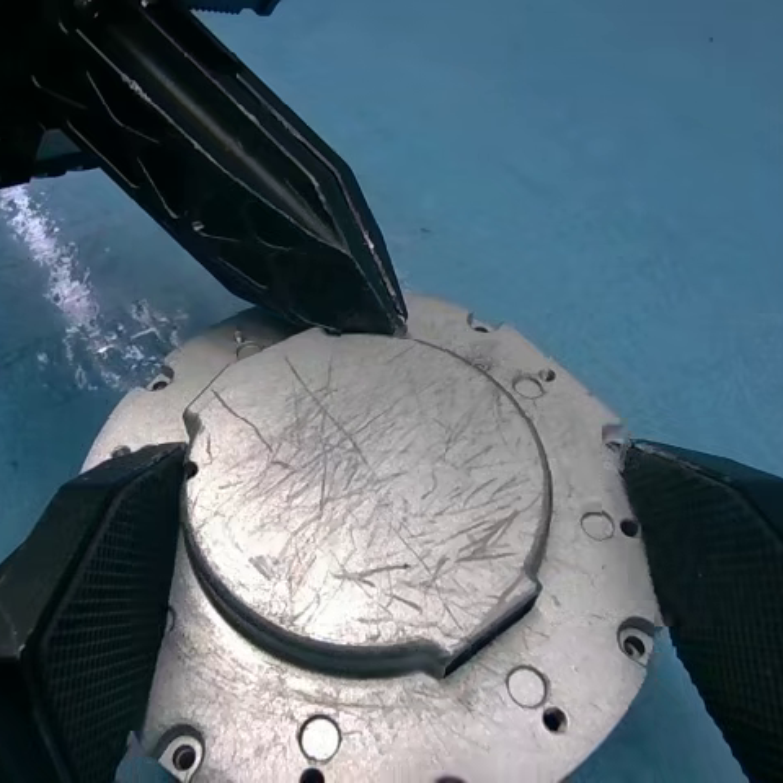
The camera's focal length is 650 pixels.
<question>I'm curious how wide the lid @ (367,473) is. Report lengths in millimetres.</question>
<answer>54 mm.</answer>
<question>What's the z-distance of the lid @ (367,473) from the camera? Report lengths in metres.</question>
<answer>0.097 m.</answer>
